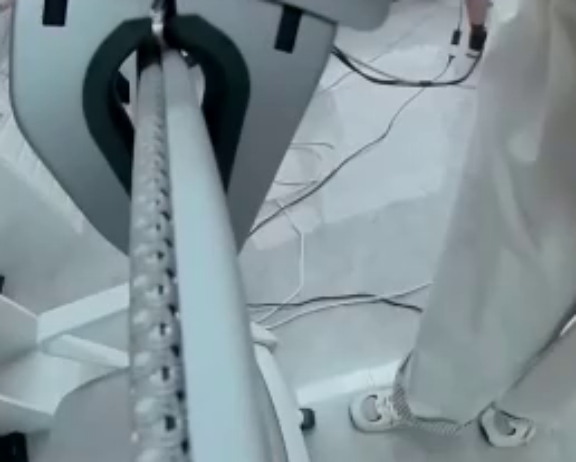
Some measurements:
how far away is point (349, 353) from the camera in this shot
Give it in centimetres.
Looks like 87.5 centimetres.
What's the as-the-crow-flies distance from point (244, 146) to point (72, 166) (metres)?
Just about 0.055 metres.
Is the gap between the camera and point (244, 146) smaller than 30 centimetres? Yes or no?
Yes.
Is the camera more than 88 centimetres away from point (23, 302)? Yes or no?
Yes.
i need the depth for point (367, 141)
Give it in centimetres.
Roughly 140.9 centimetres.
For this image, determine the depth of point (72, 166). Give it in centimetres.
Maybe 9.4 centimetres.
